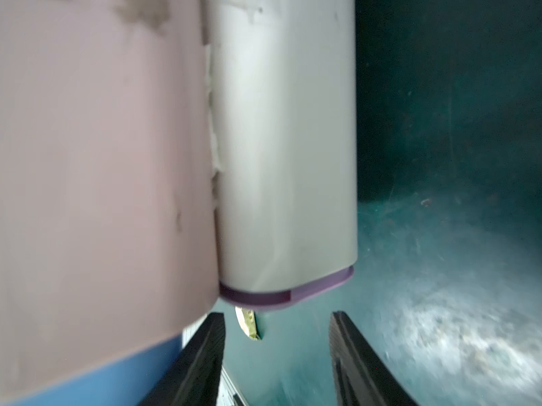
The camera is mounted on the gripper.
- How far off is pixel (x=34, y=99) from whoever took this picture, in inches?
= 2.0
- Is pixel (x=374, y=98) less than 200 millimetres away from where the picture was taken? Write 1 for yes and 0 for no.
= 1
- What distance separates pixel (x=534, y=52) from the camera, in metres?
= 0.080
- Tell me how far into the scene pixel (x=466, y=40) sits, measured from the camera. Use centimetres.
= 9.3
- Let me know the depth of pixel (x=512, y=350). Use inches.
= 3.9
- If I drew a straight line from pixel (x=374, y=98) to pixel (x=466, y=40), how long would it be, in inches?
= 1.6
